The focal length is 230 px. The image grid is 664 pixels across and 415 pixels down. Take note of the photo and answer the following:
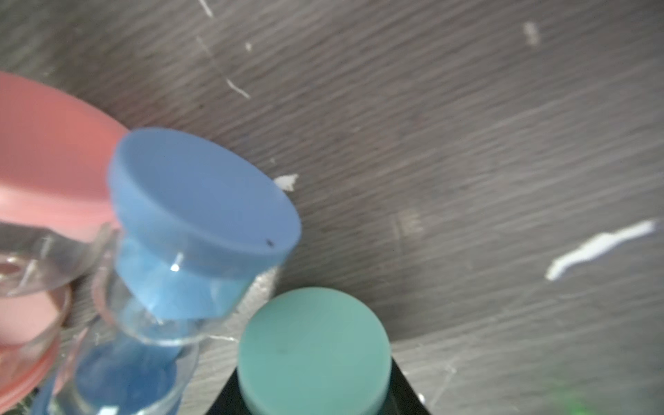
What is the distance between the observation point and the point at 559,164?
0.07 meters

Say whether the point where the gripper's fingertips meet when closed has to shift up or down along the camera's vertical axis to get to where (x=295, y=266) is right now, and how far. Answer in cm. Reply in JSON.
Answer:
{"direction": "up", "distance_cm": 3.0}

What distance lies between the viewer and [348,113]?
0.07m

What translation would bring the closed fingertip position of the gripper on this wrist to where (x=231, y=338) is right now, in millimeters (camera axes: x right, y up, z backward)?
(-42, -3, -9)

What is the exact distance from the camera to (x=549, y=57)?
0.06 metres

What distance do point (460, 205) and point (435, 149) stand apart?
20mm

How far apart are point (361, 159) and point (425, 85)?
0.03 meters

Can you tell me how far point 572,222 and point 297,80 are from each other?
99mm

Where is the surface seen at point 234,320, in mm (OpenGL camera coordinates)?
(-38, -45, -100)

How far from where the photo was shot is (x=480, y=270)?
0.09 meters

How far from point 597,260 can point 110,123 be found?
16.8 centimetres

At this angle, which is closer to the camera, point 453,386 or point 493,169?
point 493,169

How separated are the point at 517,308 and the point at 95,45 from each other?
0.16m

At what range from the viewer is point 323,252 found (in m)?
0.09

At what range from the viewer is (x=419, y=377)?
104 millimetres

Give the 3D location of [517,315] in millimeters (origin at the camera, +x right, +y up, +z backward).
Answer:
(76, -39, -90)

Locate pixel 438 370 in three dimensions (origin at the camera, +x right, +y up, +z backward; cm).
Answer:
(5.1, -6.6, -10.2)

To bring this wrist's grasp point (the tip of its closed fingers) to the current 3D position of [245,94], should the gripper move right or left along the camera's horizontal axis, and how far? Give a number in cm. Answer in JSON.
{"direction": "left", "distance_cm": 2.4}

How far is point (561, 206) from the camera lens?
76mm

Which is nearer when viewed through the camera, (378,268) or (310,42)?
(310,42)

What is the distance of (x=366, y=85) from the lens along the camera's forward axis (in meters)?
0.07

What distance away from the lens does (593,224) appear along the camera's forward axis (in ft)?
0.25

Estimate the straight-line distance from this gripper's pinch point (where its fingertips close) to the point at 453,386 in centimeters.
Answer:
6.4

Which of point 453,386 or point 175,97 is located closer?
point 175,97

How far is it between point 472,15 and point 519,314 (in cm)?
9.8
